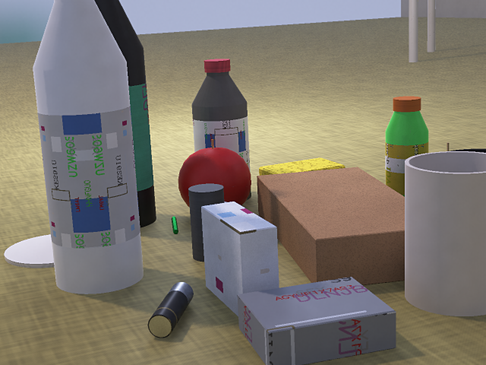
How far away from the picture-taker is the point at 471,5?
17.344ft

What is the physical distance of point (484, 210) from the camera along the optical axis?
56.1cm

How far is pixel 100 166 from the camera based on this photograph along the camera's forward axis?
63.7 centimetres

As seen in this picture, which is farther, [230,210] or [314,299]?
[230,210]

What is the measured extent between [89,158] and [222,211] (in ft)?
0.38

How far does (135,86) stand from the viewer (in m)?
0.81

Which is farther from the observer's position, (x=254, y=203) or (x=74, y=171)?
(x=254, y=203)

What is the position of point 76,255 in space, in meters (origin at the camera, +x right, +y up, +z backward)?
(-0.137, -0.060, -0.653)

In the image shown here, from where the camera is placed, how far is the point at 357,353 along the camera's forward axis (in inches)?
20.68

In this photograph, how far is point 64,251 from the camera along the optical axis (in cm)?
65.7

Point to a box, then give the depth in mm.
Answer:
(238,252), 579 mm

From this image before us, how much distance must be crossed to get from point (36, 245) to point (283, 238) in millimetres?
245

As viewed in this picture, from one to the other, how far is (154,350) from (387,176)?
41.3 cm

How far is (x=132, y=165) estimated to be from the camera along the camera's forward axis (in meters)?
0.67

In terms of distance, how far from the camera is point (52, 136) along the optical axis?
2.081ft

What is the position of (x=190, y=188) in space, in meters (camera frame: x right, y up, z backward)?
(-0.048, -0.006, -0.723)

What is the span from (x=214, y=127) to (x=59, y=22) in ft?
0.99

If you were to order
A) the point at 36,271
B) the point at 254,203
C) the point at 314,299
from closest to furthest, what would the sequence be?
1. the point at 314,299
2. the point at 36,271
3. the point at 254,203
